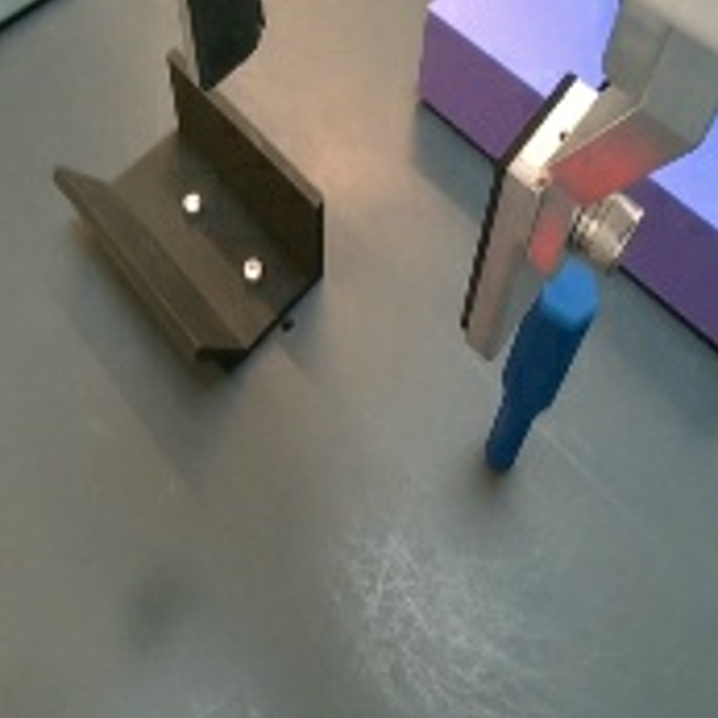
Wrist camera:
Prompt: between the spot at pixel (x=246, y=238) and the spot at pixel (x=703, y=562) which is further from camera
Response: The spot at pixel (x=246, y=238).

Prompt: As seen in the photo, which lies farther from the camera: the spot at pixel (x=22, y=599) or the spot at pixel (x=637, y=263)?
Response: The spot at pixel (x=637, y=263).

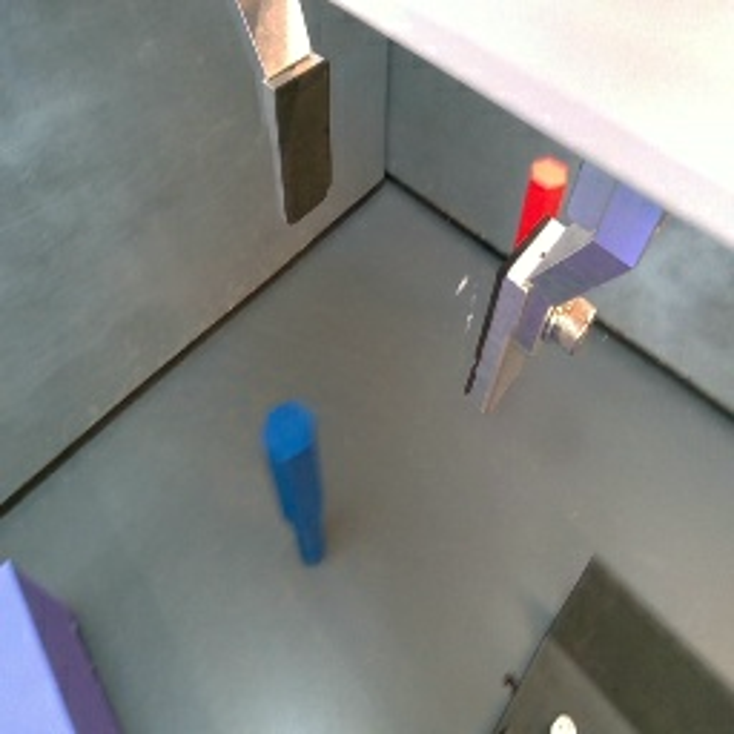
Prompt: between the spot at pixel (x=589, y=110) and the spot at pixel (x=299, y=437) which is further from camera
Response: The spot at pixel (x=299, y=437).

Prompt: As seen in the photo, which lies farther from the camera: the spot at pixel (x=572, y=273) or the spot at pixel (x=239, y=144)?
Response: The spot at pixel (x=239, y=144).

